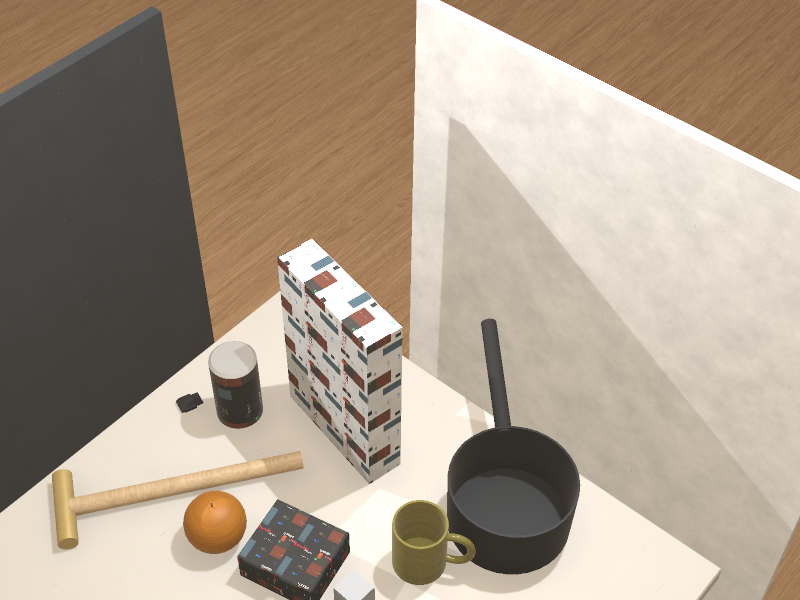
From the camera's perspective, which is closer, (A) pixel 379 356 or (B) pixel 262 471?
(A) pixel 379 356

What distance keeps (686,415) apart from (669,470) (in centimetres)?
15.6

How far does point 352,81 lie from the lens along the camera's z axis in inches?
146.01

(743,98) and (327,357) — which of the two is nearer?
(327,357)

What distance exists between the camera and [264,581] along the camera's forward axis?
5.168 feet

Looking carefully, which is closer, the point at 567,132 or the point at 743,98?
the point at 567,132

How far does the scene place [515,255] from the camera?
2.041 m

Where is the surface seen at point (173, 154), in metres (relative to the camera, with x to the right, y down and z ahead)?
(-0.355, -0.228, 1.946)

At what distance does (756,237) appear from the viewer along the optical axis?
65.44 inches

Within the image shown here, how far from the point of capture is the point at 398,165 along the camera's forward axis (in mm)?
3460

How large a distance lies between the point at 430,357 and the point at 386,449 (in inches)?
29.79

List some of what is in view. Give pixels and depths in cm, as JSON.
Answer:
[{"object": "plug", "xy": [189, 402], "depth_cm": 177.7}, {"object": "can", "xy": [236, 384], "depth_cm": 167.6}]

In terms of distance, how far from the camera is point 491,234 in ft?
6.732

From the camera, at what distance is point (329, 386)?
1.642m

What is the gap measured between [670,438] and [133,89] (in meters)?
1.020

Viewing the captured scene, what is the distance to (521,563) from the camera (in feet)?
5.194

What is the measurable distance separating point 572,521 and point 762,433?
1.403ft

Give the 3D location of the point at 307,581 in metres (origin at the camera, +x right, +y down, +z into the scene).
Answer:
(-0.115, 0.350, 1.540)
